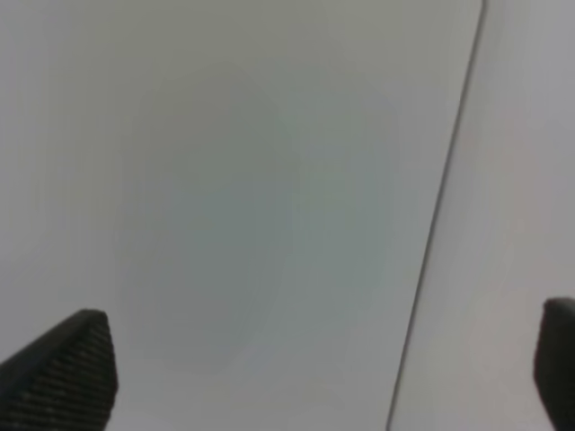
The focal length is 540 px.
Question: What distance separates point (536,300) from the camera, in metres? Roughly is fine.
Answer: 0.39 m

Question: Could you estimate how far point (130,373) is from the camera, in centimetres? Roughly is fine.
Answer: 36 cm

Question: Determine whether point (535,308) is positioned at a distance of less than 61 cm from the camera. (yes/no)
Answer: Yes

